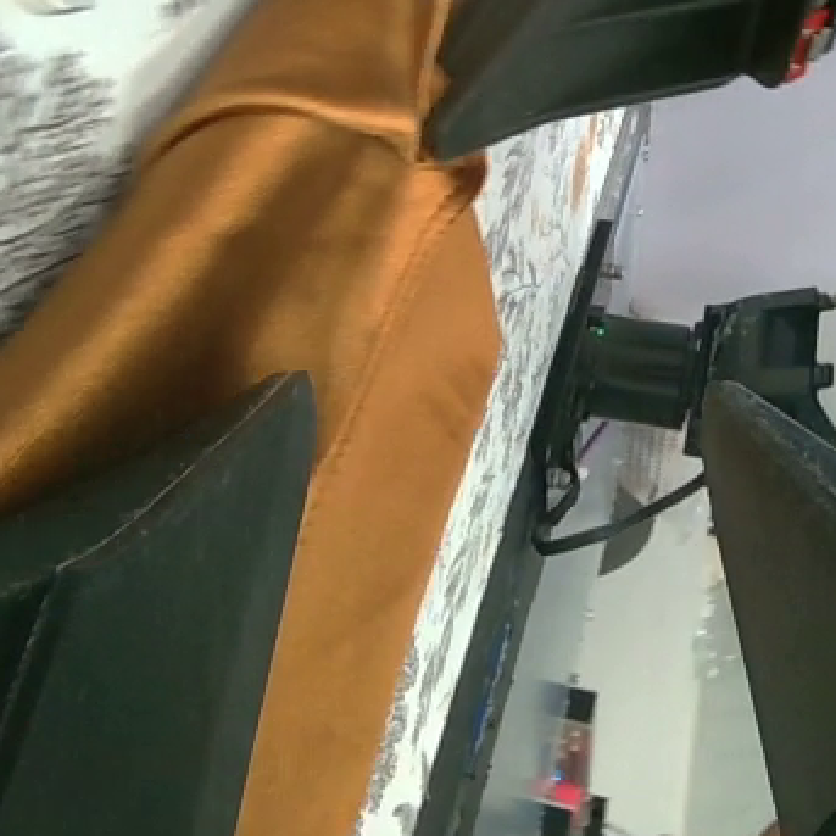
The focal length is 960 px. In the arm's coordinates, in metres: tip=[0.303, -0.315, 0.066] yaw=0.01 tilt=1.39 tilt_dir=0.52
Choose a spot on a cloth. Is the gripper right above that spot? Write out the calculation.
Cloth: pixel (291, 235)
Spot straight below the gripper: (301, 375)
Offset right in the picture ~ -0.002 m
Offset up in the picture ~ 0.025 m
Picture right, in the arm's axes = (cos(yaw), sin(yaw)) = (cos(0.01), sin(0.01)) = (1.000, 0.010)
Picture up, in the arm's axes = (-sin(yaw), cos(yaw)) = (-0.010, 1.000)
Move = offset right * picture right + offset up * picture up = -0.002 * (1.000, 0.010) + 0.025 * (-0.010, 1.000) = (-0.002, 0.025) m
New position = tip + move = (0.303, -0.315) + (-0.002, 0.025) = (0.301, -0.290) m
Length of the move = sqrt((-0.002)**2 + 0.025**2) = 0.025 m
Lined up (within 0.02 m)? 0.025 >= 0.02, so no
